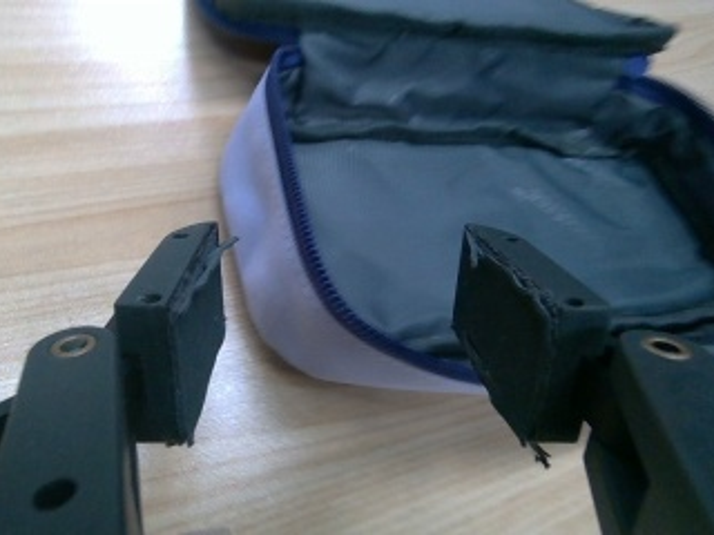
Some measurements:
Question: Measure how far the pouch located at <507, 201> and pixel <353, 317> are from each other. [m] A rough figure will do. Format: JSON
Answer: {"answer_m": 0.12}

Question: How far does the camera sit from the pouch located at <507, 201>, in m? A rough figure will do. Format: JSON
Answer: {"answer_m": 0.20}

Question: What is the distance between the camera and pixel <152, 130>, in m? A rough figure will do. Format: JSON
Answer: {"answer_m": 0.17}

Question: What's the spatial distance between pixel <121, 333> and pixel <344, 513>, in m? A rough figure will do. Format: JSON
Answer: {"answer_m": 0.09}

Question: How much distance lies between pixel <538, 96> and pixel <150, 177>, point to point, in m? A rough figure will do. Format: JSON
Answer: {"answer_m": 0.17}

